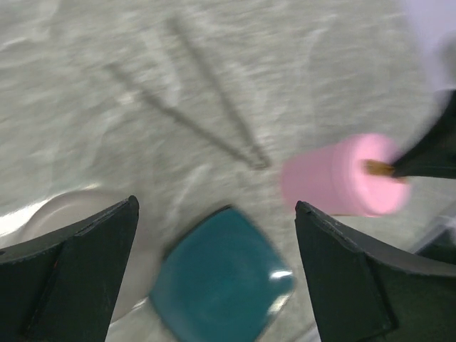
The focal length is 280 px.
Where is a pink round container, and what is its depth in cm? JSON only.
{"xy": [326, 177], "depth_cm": 36.8}
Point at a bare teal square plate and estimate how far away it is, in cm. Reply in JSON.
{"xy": [224, 284], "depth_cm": 40.0}
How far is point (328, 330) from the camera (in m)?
0.10
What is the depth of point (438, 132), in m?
0.28
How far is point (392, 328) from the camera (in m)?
0.07
